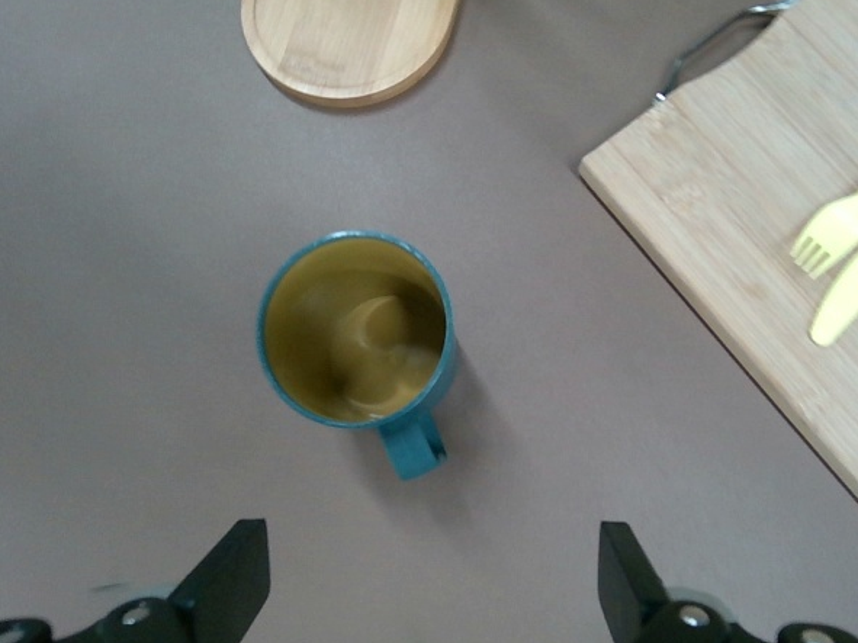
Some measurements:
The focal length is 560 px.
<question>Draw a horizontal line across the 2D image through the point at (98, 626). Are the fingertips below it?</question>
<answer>no</answer>
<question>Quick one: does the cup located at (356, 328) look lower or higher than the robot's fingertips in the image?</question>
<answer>higher</answer>
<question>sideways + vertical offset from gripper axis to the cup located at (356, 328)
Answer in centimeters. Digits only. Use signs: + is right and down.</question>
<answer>[-5.6, -5.5]</answer>
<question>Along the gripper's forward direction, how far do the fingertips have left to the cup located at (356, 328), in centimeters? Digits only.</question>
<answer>17.0</answer>
